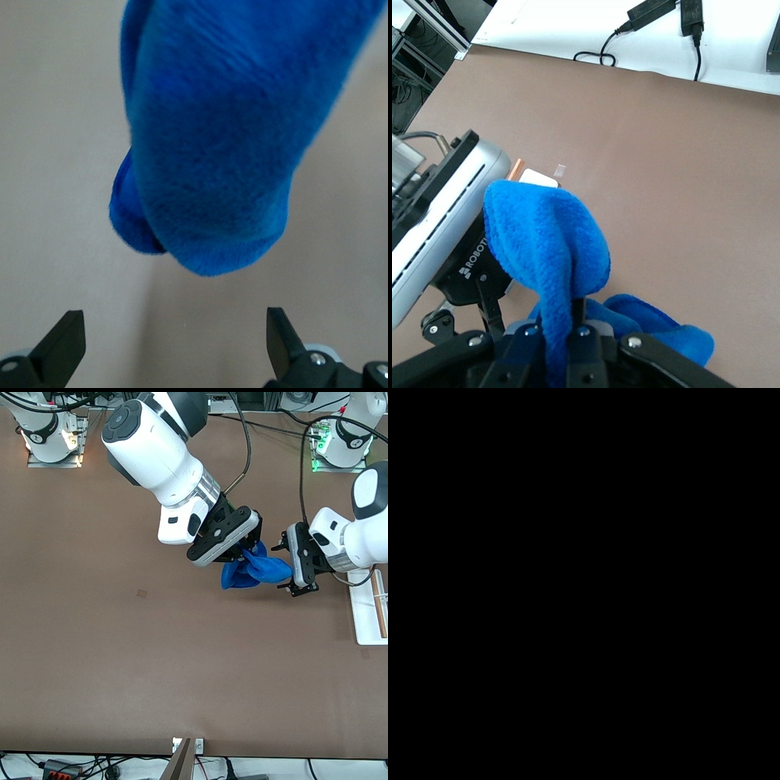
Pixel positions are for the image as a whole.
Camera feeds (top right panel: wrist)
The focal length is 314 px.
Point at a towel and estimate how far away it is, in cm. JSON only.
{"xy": [555, 242], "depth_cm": 12.3}
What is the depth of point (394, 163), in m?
0.20
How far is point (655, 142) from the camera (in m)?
0.63
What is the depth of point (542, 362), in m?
0.11
